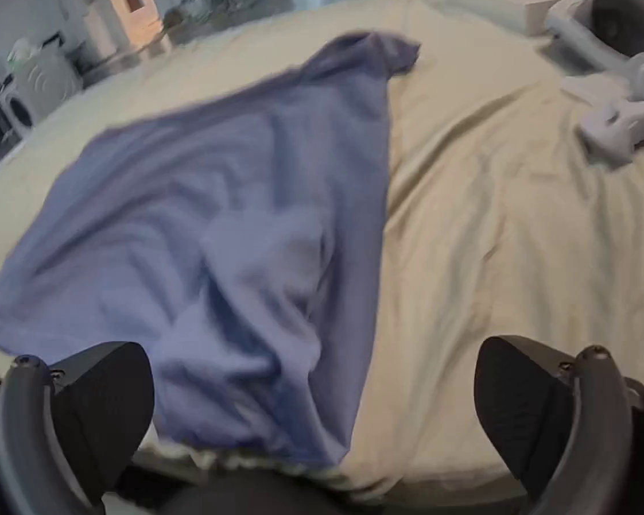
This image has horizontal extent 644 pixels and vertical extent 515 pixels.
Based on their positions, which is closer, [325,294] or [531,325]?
[531,325]

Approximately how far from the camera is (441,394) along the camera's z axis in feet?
0.506

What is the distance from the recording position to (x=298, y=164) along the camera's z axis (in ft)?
0.909

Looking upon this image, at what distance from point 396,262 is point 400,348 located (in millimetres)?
57

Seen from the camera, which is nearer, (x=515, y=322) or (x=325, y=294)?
(x=515, y=322)

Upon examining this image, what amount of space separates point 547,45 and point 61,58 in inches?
131.48

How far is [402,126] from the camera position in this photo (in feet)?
0.952

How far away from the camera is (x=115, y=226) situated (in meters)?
0.301

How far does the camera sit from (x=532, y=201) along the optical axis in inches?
7.99

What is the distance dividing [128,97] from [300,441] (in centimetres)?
82.9

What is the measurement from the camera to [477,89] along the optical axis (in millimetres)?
299

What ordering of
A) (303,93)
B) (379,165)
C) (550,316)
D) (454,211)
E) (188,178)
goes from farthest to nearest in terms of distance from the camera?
(303,93), (188,178), (379,165), (454,211), (550,316)

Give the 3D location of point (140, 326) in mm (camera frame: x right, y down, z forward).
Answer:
(-130, 56, 214)

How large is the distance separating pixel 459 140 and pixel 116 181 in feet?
1.331

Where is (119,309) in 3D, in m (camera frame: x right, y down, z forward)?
(-0.160, 0.048, 0.229)

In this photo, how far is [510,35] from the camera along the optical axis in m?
0.372

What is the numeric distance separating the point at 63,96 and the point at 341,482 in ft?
10.710

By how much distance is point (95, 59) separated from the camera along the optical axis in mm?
5074

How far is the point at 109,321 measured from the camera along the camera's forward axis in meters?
0.224

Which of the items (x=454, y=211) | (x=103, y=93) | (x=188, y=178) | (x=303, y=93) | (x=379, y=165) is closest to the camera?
(x=454, y=211)

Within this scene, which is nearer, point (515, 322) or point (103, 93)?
point (515, 322)

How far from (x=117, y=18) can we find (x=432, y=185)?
829.5 centimetres

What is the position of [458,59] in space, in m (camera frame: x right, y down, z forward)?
(0.186, -0.251, 0.351)
